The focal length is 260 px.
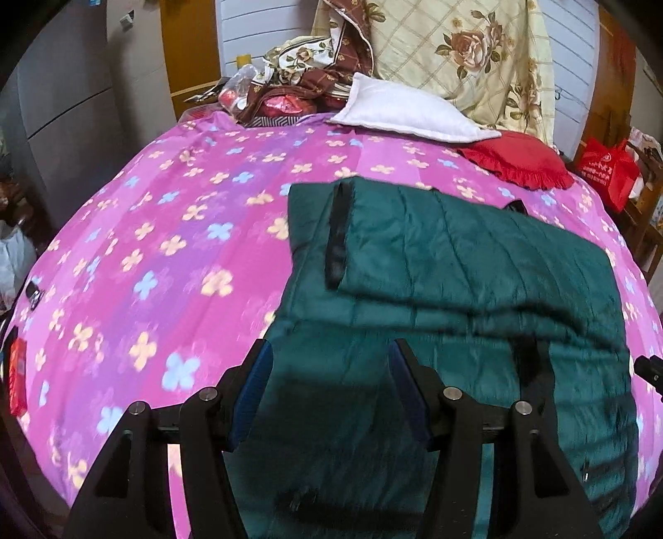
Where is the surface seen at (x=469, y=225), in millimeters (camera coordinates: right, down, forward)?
(131, -50, 213)

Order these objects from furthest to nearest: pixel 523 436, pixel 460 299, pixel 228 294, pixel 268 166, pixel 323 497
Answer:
pixel 268 166 → pixel 228 294 → pixel 460 299 → pixel 323 497 → pixel 523 436

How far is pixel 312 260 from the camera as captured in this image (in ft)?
0.690

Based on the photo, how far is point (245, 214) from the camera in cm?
33.7

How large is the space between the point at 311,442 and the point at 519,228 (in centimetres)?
27.5

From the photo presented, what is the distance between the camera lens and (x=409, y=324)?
0.181m

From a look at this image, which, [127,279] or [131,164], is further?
[131,164]

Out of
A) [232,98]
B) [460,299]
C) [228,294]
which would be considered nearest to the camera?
[460,299]

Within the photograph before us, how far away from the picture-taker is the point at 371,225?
0.194 metres

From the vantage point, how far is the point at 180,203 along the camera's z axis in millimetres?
366

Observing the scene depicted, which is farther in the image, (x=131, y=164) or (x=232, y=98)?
(x=232, y=98)

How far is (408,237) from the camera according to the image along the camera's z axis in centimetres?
19.7

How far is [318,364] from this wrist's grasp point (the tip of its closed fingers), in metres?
0.050

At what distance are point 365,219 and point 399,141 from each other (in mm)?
460

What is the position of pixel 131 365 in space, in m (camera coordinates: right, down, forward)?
(-0.204, 0.088, 0.188)

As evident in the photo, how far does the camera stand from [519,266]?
6.63 inches

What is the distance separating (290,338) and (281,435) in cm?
7.3

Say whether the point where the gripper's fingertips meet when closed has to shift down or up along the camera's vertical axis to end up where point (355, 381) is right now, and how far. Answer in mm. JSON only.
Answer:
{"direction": "down", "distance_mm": 36}

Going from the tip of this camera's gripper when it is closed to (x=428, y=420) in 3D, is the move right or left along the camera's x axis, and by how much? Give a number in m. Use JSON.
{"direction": "right", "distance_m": 0.030}

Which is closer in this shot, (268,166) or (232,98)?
(268,166)

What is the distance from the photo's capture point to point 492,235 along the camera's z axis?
0.661 ft

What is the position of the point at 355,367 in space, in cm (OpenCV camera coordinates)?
(1.7, 6.3, 17.1)

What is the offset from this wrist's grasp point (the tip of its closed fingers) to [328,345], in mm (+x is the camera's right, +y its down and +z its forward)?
(-2, 14, 52)

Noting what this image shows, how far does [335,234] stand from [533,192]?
53.4cm

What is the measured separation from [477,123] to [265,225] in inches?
37.18

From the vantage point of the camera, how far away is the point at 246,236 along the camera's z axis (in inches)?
12.02

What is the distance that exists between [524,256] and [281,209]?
0.301m
